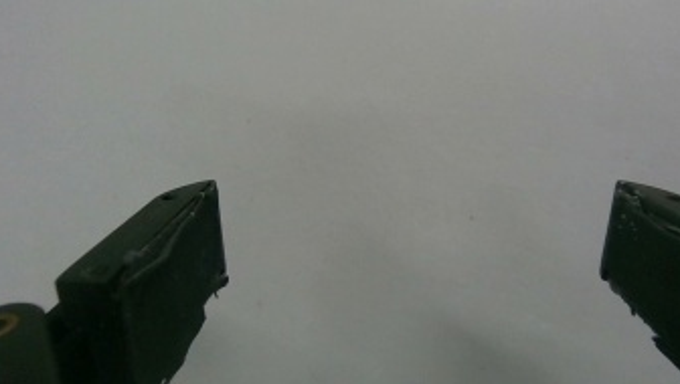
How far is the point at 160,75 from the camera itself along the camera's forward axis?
0.192m

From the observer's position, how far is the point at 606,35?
0.207 metres

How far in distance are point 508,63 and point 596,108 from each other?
0.141 ft

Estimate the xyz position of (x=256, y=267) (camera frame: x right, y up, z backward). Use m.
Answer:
(-0.027, -0.025, -0.147)

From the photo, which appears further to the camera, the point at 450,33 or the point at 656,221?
the point at 450,33

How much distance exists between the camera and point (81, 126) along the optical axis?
177 millimetres

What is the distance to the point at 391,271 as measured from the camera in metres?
0.146

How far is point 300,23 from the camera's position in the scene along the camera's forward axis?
0.212 metres

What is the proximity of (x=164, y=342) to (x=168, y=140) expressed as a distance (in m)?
0.115

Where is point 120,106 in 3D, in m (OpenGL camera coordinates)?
(-0.088, 0.035, -0.183)

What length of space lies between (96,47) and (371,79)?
0.123 meters

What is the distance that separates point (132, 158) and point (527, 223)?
0.147m

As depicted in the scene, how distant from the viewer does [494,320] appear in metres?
0.138

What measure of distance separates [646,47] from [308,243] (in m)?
0.192

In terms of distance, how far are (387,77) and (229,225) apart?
94 millimetres

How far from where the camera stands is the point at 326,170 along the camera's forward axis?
167mm

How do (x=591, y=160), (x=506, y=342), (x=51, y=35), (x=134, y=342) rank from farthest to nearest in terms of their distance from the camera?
(x=51, y=35) > (x=591, y=160) > (x=506, y=342) > (x=134, y=342)

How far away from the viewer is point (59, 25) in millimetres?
208

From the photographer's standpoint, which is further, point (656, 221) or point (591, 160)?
point (591, 160)

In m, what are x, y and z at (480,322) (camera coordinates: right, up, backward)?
(0.045, -0.041, -0.138)

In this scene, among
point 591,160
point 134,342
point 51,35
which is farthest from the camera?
point 51,35

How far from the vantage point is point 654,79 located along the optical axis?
0.191 m

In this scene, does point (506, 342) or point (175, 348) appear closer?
point (175, 348)
